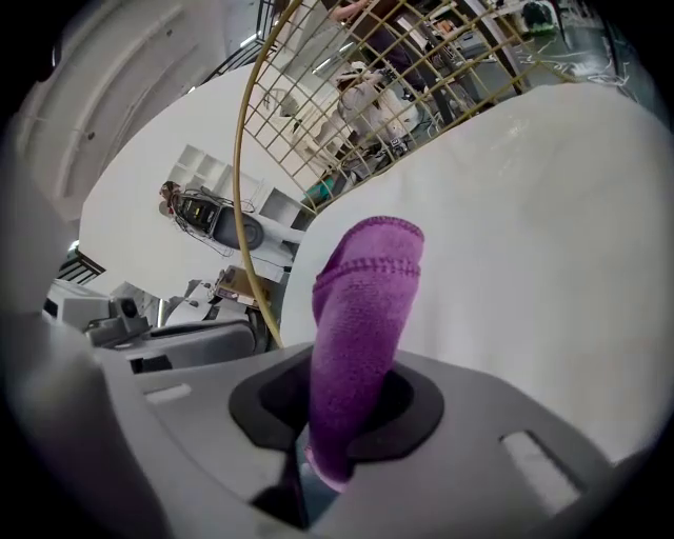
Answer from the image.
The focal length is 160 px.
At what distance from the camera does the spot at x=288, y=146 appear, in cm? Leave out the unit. 182.6
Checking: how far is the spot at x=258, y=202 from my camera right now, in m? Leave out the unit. 1.539
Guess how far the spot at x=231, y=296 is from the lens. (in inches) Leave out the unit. 63.0
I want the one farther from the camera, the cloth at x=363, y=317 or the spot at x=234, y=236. spot at x=234, y=236
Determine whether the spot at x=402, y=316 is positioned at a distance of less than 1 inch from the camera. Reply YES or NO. NO
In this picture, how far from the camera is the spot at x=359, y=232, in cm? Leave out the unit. 7.7
